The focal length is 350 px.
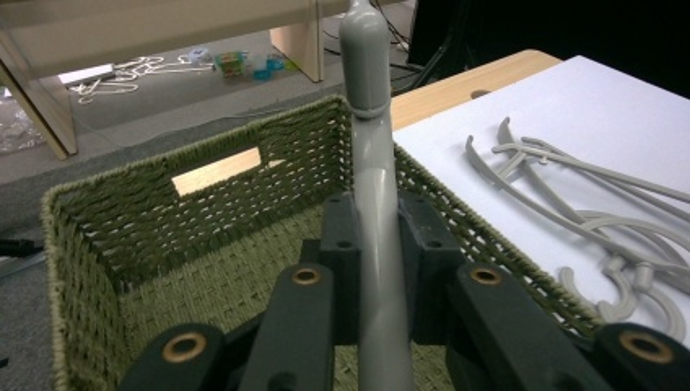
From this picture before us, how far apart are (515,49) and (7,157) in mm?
2098

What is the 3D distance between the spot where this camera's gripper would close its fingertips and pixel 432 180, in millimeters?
167

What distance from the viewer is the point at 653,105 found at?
0.56 m

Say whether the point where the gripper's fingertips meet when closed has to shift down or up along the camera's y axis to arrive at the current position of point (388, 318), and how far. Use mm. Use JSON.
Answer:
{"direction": "down", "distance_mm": 21}

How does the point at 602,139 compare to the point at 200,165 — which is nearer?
the point at 200,165

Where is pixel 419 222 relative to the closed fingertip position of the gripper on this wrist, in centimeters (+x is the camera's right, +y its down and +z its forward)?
(0.9, -0.1, -2.4)

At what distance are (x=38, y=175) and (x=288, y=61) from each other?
1.30 meters

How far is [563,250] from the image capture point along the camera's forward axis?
0.37 metres

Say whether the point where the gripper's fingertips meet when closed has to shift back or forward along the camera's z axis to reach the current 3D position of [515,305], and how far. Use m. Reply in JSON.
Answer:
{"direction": "back", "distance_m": 0.052}

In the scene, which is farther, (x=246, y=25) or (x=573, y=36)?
(x=246, y=25)

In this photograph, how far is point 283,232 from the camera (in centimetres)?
37.3

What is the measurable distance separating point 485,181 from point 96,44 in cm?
151.8

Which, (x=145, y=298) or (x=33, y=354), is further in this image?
(x=33, y=354)

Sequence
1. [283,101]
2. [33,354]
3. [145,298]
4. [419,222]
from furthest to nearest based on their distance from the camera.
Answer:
[283,101] > [33,354] > [145,298] > [419,222]

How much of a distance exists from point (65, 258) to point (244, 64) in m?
1.96

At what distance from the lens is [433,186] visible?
269mm

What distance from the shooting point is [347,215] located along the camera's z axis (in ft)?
0.31

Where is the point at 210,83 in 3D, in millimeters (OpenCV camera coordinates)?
(-725, -604, 1897)

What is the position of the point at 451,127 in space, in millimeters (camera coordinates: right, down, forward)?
(156, -100, 517)

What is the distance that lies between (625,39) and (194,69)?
6.421ft

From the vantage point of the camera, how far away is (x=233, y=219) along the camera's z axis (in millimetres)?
363

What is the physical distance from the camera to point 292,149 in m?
0.35

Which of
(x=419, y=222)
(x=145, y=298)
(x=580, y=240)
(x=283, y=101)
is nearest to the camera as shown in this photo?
(x=419, y=222)

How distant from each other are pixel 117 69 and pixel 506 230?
7.570ft

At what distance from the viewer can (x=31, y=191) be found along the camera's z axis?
52.73 inches

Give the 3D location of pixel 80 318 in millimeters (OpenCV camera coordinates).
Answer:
(-161, 74, 213)

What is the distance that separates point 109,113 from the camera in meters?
1.71
